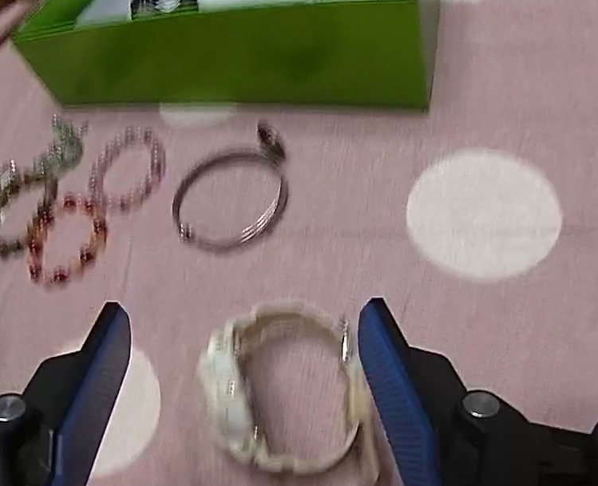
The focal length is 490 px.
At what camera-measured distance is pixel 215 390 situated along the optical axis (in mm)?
157

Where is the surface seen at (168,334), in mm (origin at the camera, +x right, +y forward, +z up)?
(-59, 218, -43)

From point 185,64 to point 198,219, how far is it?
0.090 meters

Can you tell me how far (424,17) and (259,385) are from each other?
181 mm

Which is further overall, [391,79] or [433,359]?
[391,79]

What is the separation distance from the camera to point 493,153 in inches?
8.89

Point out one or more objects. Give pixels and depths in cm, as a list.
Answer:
- cream watch (287, 394): 19.2 cm
- pink dotted cloth (533, 50): 25.3 cm

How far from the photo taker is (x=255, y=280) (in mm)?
223

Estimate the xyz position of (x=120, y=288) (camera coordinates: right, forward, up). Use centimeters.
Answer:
(-9.0, 23.8, -2.4)

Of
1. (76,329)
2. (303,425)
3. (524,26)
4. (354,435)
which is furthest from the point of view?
(524,26)

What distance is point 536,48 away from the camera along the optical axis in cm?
25.4

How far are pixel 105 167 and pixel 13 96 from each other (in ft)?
0.588

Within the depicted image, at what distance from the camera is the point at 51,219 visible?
27.4cm

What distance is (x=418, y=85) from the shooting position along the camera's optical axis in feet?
0.760

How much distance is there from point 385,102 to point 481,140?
0.181 feet

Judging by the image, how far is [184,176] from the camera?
26.7cm

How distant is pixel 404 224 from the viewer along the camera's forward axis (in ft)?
0.719

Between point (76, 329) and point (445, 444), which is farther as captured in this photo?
point (76, 329)
